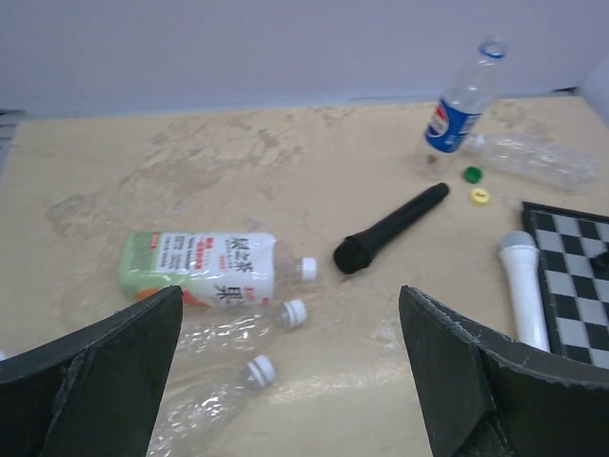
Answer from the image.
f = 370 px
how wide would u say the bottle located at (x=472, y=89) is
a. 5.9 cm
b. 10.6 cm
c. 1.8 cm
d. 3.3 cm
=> a. 5.9 cm
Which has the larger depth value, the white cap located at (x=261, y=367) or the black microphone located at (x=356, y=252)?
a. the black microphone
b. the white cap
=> a. the black microphone
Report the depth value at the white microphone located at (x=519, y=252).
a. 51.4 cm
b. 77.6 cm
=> a. 51.4 cm
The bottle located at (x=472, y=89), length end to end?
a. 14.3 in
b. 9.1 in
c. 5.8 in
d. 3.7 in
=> b. 9.1 in
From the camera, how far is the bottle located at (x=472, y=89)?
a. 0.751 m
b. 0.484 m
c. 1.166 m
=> b. 0.484 m
